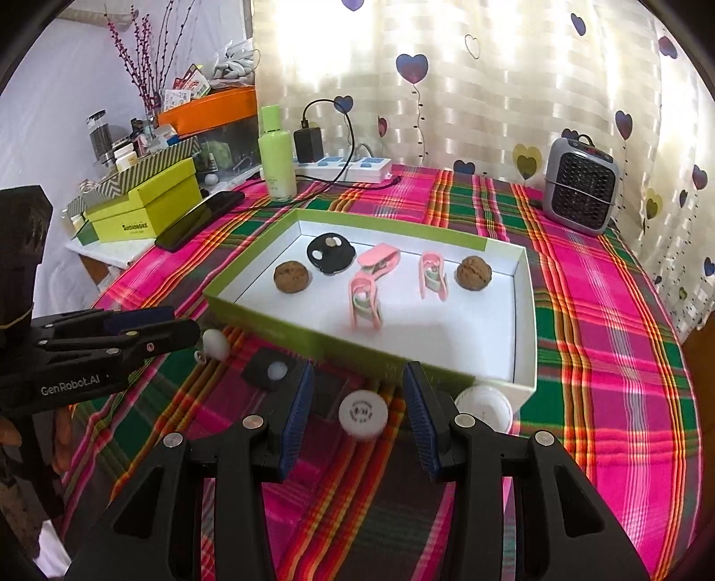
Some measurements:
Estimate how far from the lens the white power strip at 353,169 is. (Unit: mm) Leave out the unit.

422

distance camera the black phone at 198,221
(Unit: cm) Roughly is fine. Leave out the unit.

36

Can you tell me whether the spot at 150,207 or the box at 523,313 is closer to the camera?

box at 523,313

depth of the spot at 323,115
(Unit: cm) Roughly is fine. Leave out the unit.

52

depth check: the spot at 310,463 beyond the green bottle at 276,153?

No

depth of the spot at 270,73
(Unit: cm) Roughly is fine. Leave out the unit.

44

